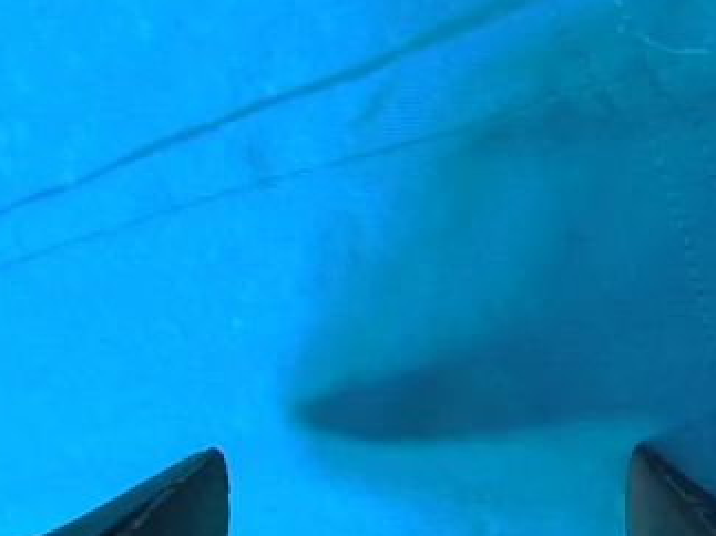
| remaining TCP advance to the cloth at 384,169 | 2.9 cm |
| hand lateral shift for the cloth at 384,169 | left: 0.6 cm |
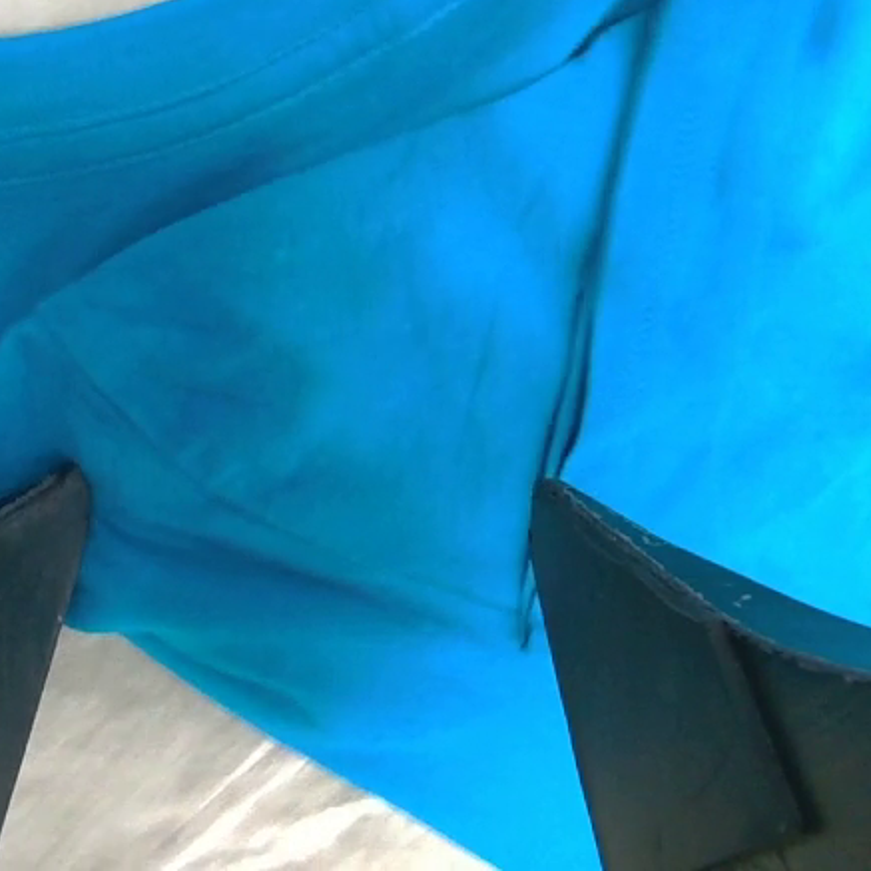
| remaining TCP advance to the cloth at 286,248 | 3.3 cm |
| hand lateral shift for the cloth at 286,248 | left: 0.3 cm |
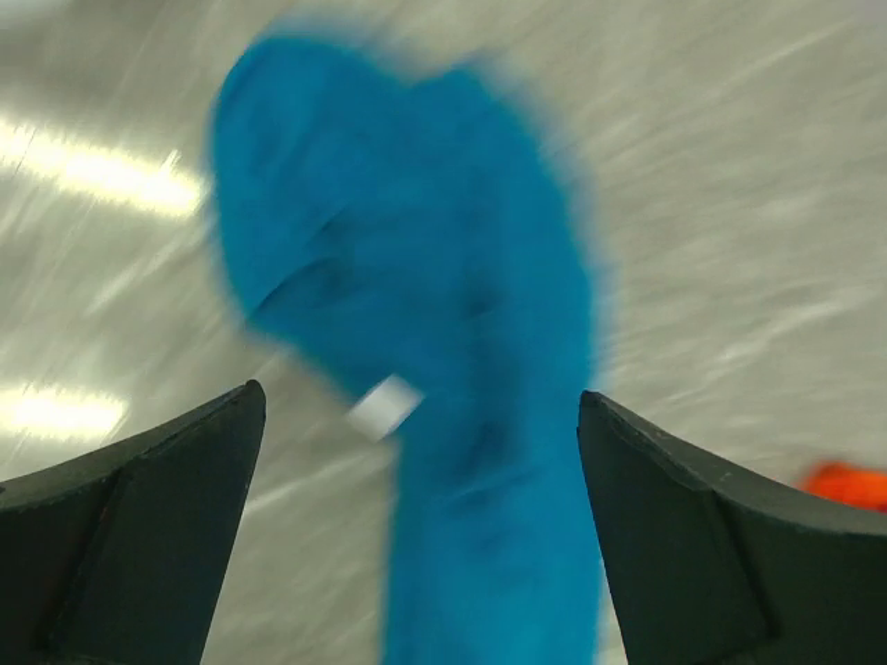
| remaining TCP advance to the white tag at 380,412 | 8.4 cm |
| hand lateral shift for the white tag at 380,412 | left: 3.0 cm |
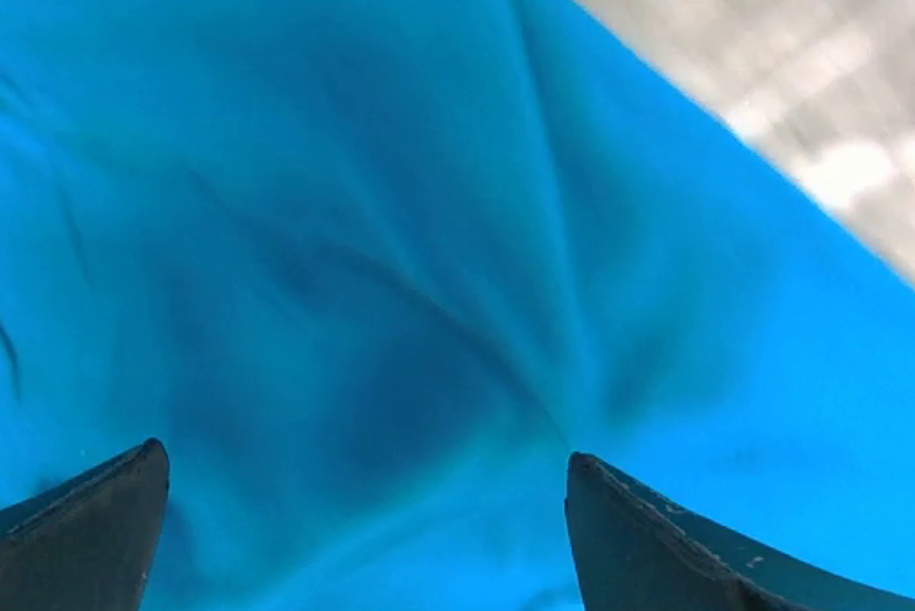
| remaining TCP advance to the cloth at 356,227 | 3.1 cm |
